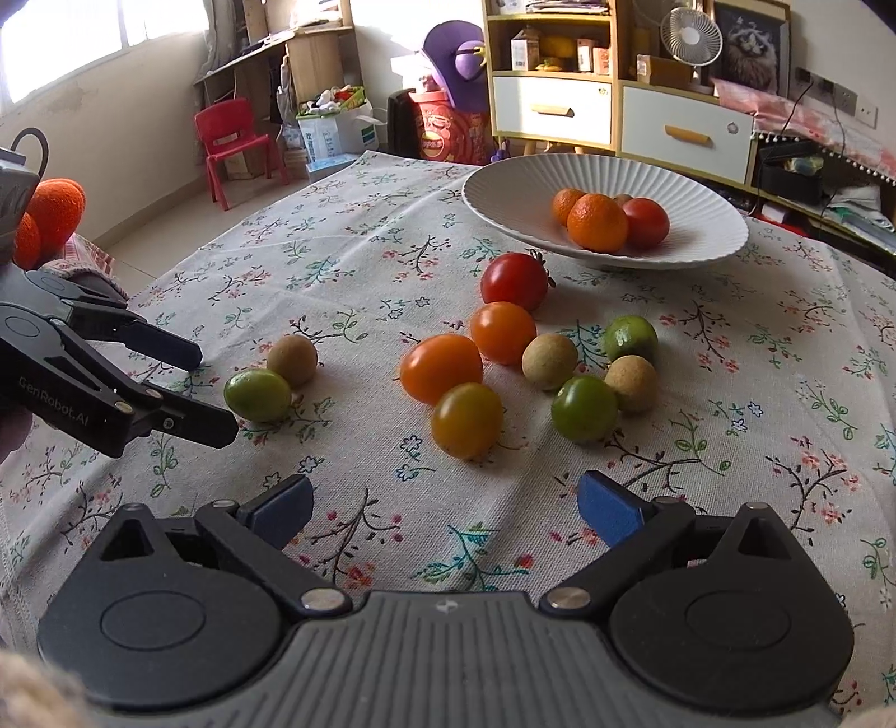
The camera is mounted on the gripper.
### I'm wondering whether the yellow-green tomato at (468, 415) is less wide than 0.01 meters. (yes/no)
No

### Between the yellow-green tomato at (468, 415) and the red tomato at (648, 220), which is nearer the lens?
The yellow-green tomato is the nearer one.

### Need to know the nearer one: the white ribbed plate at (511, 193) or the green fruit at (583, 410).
The closer one is the green fruit.

